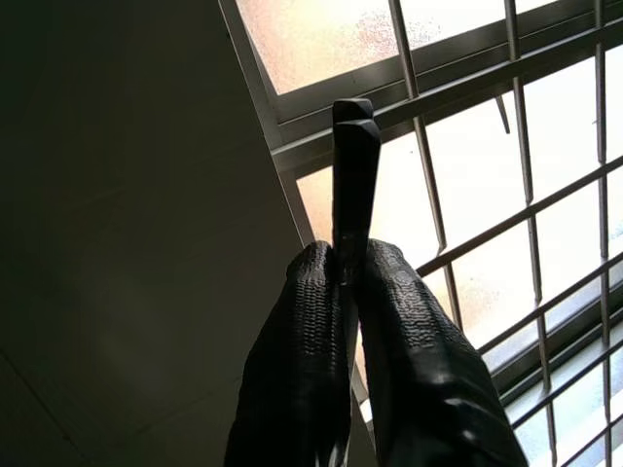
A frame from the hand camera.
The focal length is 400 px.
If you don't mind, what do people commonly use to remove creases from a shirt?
A clothes iron

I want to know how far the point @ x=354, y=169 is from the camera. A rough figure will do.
I'd estimate 72 mm.

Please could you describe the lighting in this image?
It is strongly backlit, with very bright panes and a foreground in deep shadow.

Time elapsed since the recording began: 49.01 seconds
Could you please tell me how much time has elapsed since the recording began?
49.01 seconds have elapsed since the recording began.

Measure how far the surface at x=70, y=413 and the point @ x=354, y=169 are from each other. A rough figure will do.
Best guess: 356 mm.

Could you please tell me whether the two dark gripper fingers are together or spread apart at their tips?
Together at the tips

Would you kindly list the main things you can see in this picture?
I can see a dark two-fingered gripper, a window with metal bars, and a plain shadowed surface.

